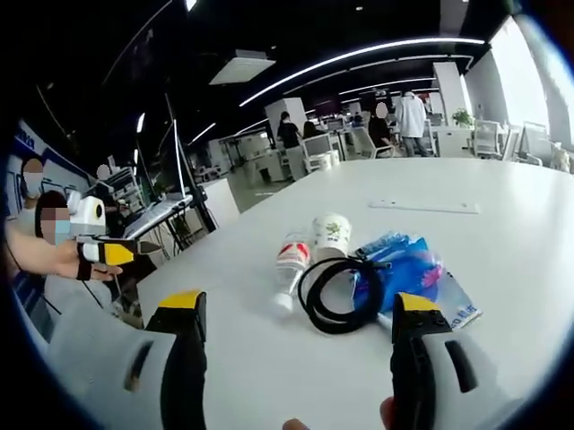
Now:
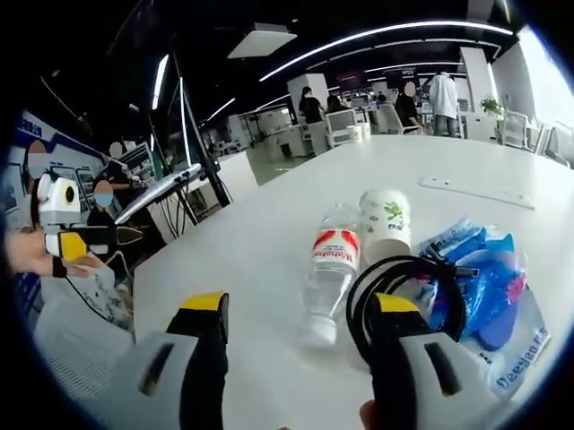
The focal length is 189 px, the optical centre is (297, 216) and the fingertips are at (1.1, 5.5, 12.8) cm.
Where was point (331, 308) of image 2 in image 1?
[290, 289]
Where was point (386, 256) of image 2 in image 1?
[324, 258]
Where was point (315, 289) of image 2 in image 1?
[281, 284]
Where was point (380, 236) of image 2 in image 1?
[321, 245]
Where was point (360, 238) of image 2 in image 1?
[310, 248]
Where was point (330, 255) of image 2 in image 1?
[287, 259]
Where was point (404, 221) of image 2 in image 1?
[341, 235]
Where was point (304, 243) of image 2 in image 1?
[272, 255]
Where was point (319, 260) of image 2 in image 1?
[280, 262]
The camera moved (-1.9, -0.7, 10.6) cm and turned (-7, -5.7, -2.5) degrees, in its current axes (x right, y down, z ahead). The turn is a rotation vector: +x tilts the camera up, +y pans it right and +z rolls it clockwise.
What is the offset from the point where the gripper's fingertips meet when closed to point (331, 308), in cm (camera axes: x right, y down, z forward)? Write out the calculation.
Same point in image 1: (290, 289)
Lens distortion: small
With the camera's turn undone = (290, 289) rotated by (7, 5.7, 2.5) degrees = (306, 264)
Shift in y = 264 - 308 = -44 px
Pixels from centre = 264 - 216 = 48 px
Depth = (focal length × move down - pixels from centre × move ahead) / shift = (189 × (-0.7) - 48 × 10.6) / (-44) = (-132.3 - 508.8) / (-44) = -641.1 / (-44) = 14.6 cm
Right of the camera ≈ 3.0 cm
Down from the camera ≈ 7.9 cm
From the fingertips = (right, down, depth) - fingertips = (3.0, 7.9, 14.6) - (1.1, 5.5, 12.8) = (1.9, 2.4, 1.8) cm
If I closed now, would that point be between the fingertips? no
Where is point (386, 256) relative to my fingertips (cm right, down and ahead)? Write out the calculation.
Same point in image 1: (324, 258)
Lens distortion: too large to triangulate
Depth ≈ 17.5 cm
Right of the camera ≈ 9.1 cm
Down from the camera ≈ 4.2 cm
From the fingertips = (right, down, depth) - fingertips = (9.1, 4.2, 17.5) - (1.1, 5.5, 12.8) = (8.0, -1.3, 4.7) cm
If I closed now, would that point be between the fingertips? no
